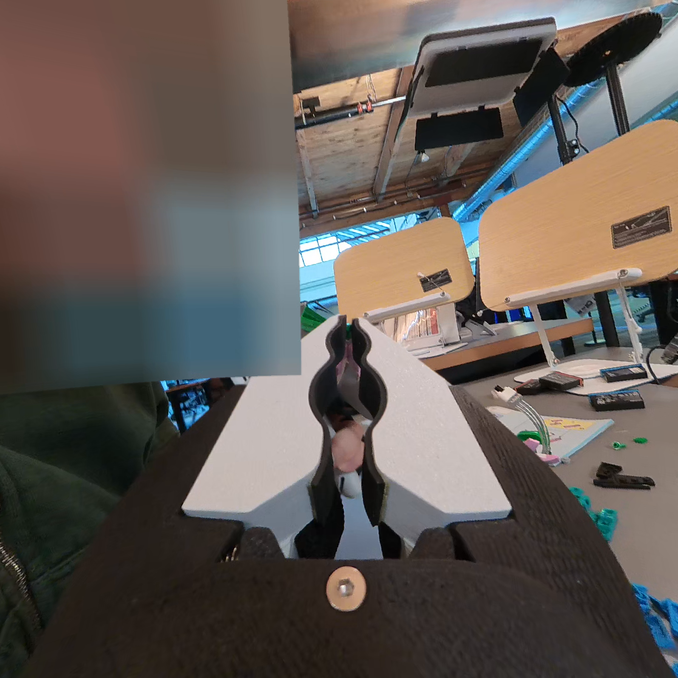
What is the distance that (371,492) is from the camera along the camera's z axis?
0.242 ft

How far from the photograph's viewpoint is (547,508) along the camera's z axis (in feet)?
0.20

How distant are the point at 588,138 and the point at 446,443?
217.48 inches

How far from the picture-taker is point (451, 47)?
26.77 inches

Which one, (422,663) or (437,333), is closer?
(422,663)

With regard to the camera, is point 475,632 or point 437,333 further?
point 437,333

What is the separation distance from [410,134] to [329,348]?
5.75 metres

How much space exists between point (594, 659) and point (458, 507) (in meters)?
0.03

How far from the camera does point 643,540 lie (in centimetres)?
21.5

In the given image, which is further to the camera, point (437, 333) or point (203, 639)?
point (437, 333)

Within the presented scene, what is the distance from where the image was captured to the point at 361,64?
219.1 centimetres

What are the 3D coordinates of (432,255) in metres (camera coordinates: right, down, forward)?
(0.234, -0.203, 0.850)

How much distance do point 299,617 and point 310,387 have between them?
0.182 ft

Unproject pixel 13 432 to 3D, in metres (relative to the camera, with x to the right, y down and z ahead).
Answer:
(-0.197, 0.058, 0.212)

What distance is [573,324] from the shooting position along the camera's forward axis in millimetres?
785

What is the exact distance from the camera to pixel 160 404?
0.37 m

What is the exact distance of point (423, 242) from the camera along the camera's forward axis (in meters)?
0.87

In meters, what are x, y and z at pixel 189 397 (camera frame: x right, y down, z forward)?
(-2.105, 0.851, 4.884)

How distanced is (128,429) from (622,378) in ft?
2.14

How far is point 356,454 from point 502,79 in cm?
93.1

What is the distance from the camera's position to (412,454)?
74 mm
